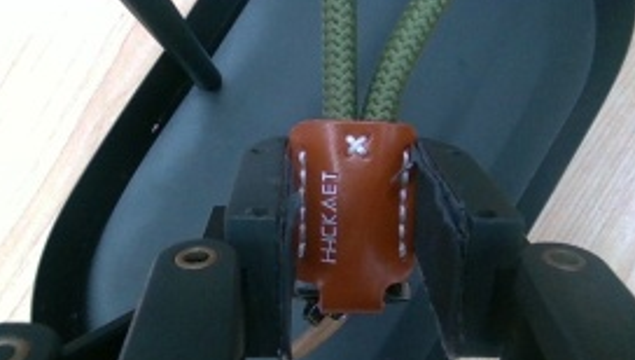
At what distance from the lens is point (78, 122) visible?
22.6 cm

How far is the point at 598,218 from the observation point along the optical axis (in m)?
0.21

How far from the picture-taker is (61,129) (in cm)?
22.7

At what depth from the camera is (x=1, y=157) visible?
0.23 meters

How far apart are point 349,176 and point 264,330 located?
0.03 m

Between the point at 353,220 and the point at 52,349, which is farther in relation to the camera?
the point at 353,220

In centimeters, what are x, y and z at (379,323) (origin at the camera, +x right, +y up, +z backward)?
(2.5, -5.9, -20.8)

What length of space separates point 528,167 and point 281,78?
0.11 meters

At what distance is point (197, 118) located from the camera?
223 mm

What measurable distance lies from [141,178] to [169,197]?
0.049 feet

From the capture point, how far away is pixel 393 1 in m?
0.22

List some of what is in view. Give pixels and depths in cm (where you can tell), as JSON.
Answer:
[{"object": "dark oval tray", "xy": [549, 15], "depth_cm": 21.9}, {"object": "doubled olive-green cord", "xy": [339, 15]}, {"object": "brown leather tag", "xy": [351, 218], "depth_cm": 9.4}]

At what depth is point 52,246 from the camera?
0.621 feet

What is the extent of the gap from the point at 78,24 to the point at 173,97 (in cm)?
6.0

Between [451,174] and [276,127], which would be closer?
[451,174]

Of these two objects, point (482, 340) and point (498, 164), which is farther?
point (498, 164)

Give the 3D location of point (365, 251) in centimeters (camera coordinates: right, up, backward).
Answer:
(0.9, -1.3, -9.4)

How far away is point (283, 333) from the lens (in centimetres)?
8.3
